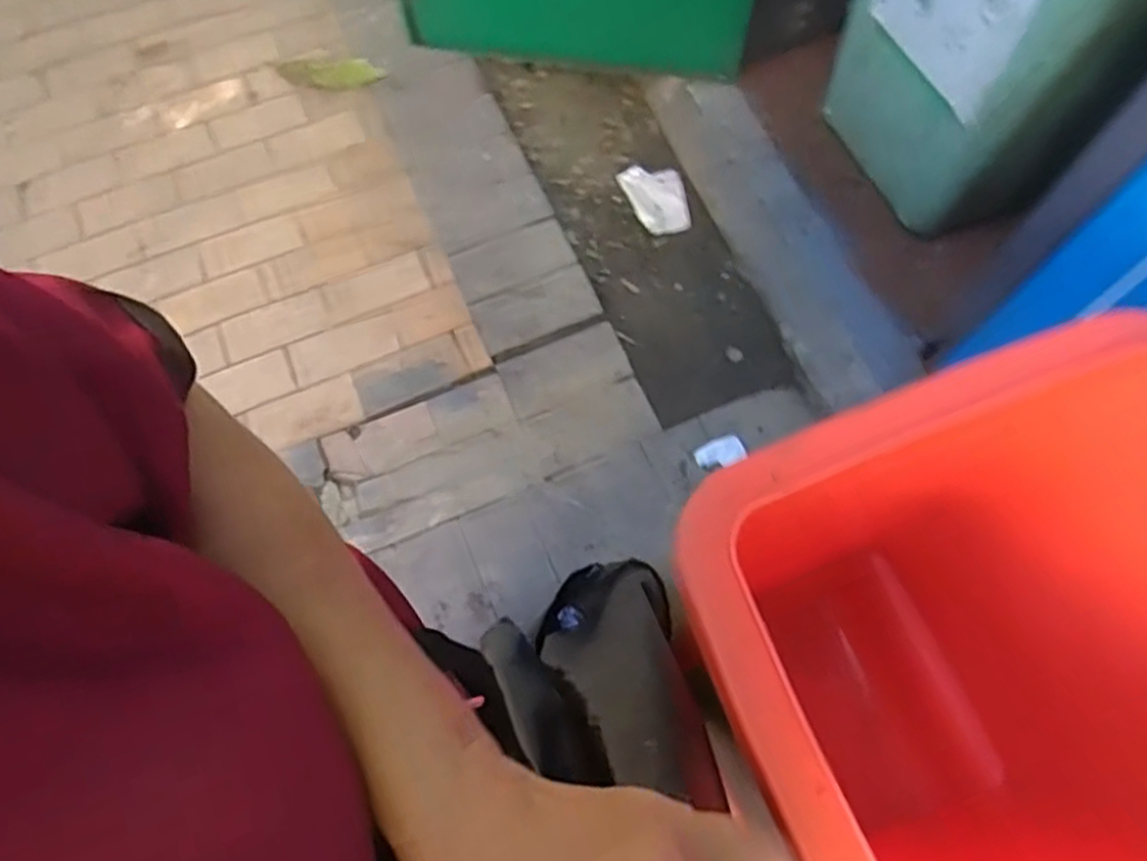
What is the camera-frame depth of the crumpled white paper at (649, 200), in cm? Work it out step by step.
Edge pixels: (617, 183), (683, 183)
True size across the line of sight ≈ 13.8 cm
Apparent size = 683 − 617 = 66 px
Focal length ≈ 770 px
Distance from the camera = focal length × true size ÷ apparent size = 770 × 13.8 ÷ 66 = 161.0 cm
